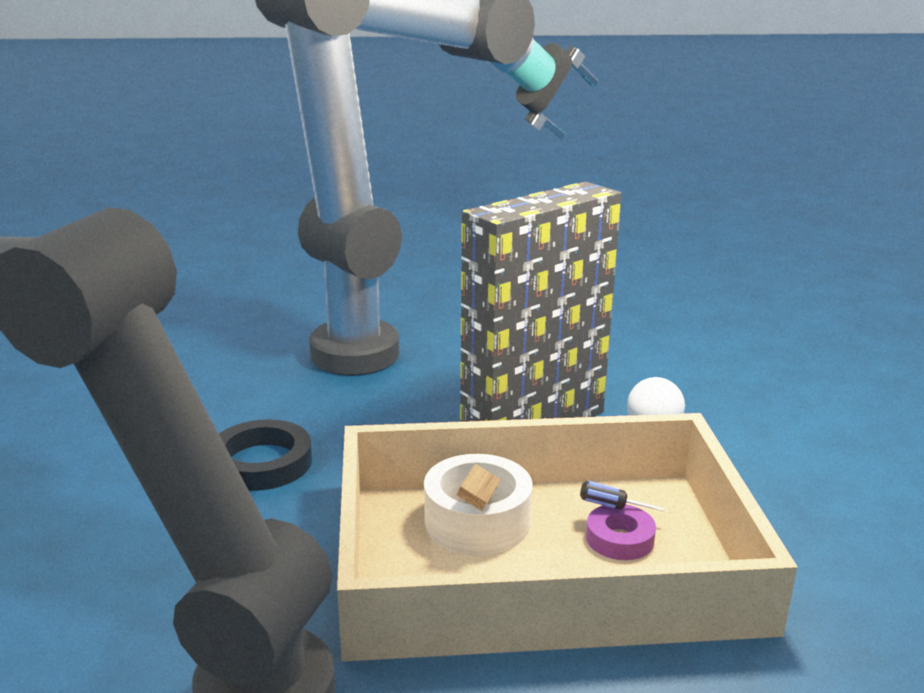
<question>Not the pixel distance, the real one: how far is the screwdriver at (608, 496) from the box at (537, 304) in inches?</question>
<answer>8.8 inches</answer>
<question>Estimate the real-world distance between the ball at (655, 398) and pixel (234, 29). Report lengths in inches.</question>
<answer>140.7 inches</answer>
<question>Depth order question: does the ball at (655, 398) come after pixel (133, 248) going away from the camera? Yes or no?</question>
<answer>Yes</answer>
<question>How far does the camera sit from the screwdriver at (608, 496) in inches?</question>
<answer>37.2 inches</answer>
